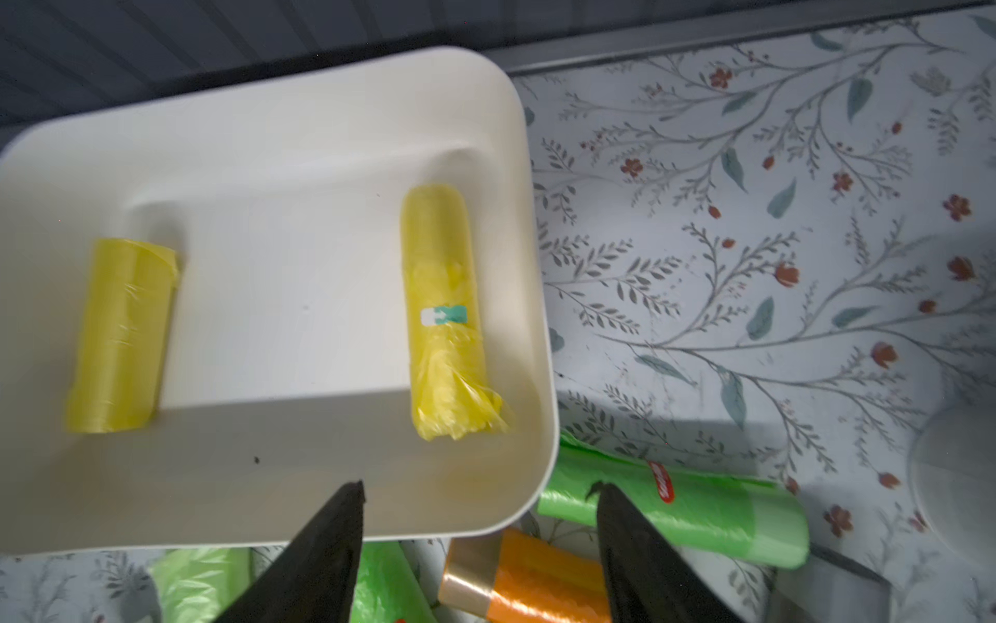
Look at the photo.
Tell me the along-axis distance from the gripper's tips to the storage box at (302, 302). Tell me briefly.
The gripper's remaining advance to be level with the storage box at (302, 302) is 183mm.
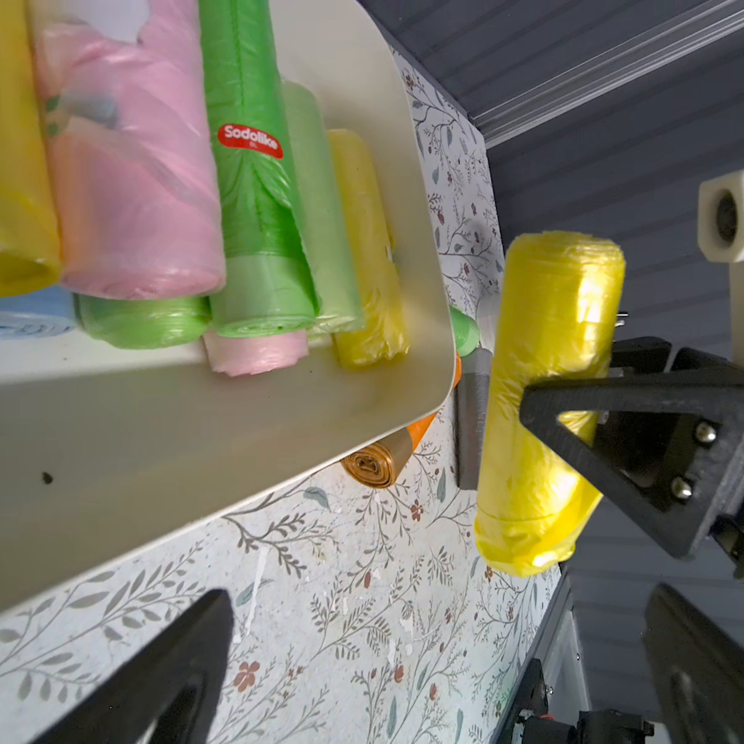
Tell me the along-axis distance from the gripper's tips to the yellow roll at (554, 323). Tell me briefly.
The gripper's remaining advance to be level with the yellow roll at (554, 323) is 79mm.
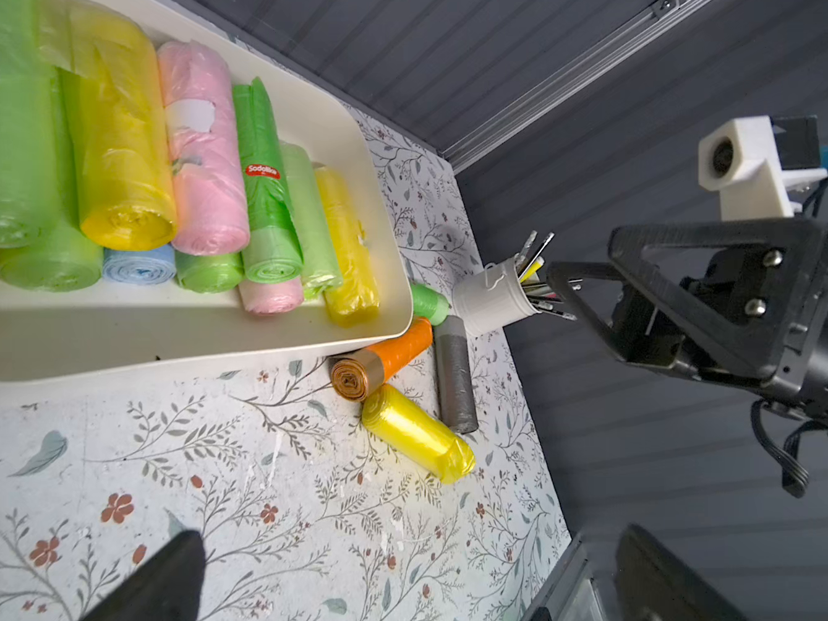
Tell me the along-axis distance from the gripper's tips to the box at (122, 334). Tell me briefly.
The gripper's remaining advance to be level with the box at (122, 334) is 183mm.
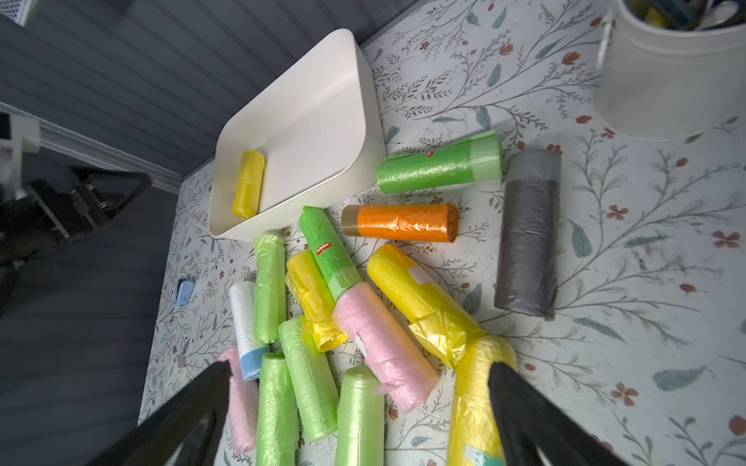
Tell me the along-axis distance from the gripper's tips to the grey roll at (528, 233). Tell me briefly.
The gripper's remaining advance to be level with the grey roll at (528, 233) is 150mm.
